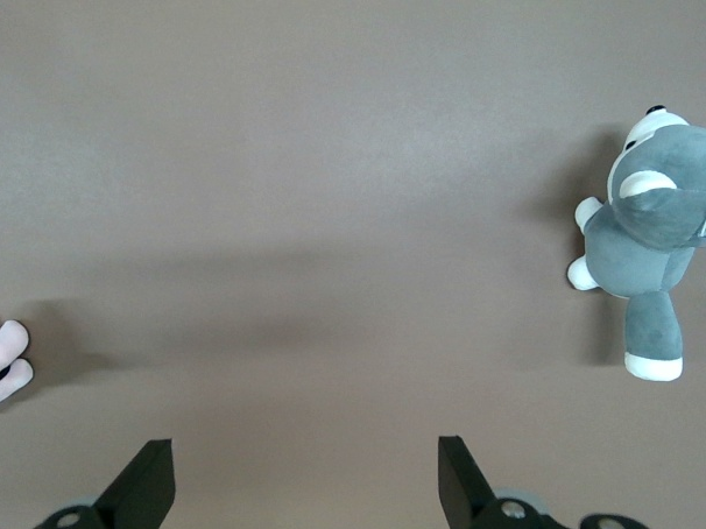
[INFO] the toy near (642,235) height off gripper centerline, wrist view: 7 cm up
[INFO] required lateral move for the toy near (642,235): right
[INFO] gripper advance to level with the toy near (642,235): 27 cm
